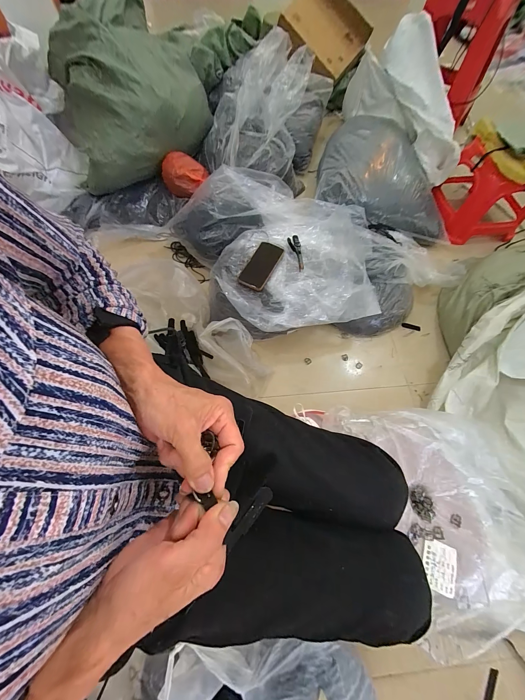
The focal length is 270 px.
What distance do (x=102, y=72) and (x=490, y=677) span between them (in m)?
1.861

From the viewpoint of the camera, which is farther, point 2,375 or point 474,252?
point 474,252

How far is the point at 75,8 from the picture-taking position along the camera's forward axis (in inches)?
36.86

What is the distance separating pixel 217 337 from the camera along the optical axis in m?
0.837

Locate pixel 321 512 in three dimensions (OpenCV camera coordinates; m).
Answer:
(0.071, 0.196, 0.324)

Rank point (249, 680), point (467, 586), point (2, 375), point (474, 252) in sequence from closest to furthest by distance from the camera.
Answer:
point (2, 375) → point (249, 680) → point (467, 586) → point (474, 252)

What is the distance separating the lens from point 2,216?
0.175 m

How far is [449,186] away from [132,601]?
1860mm

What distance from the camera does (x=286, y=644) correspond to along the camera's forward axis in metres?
0.421

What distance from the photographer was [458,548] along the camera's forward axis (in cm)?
49.0

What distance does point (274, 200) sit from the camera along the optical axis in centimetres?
89.8

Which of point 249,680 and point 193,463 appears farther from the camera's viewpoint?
point 249,680

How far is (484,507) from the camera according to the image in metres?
0.527

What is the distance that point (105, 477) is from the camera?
0.622 feet

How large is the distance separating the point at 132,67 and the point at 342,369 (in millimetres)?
1173

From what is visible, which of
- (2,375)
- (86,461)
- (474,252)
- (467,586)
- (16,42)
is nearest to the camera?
(2,375)

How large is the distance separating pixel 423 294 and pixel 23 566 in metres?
1.223

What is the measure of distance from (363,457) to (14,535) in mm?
323

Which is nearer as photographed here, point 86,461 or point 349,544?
point 86,461

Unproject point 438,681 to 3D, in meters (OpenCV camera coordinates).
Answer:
(0.361, 0.680, 0.551)

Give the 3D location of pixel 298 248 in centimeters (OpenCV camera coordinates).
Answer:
(10.8, -30.8, 81.1)

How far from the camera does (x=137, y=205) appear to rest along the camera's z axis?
1014mm

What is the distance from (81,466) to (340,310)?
2.249 ft
